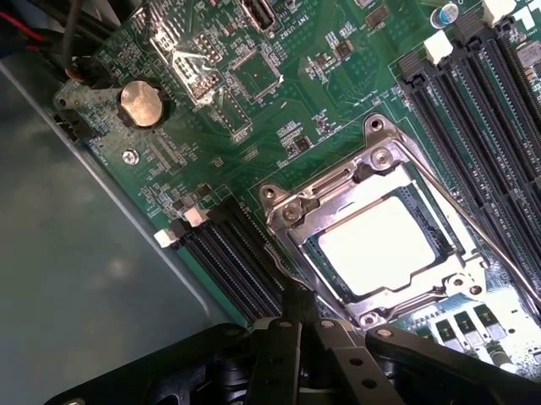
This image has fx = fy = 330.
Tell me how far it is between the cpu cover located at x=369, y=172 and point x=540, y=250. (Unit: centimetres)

Somewhere around 8.3 cm.

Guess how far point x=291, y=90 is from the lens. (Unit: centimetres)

Around 13.9 cm.

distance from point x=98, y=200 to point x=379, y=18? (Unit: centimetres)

Approximately 14.9 cm.

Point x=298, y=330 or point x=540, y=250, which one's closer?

Point x=298, y=330, by the look of it.

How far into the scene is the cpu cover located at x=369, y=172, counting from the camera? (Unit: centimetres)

Roughly 14.2 cm from the viewpoint.

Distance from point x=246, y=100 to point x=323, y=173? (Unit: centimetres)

Around 4.6 cm, point to point.

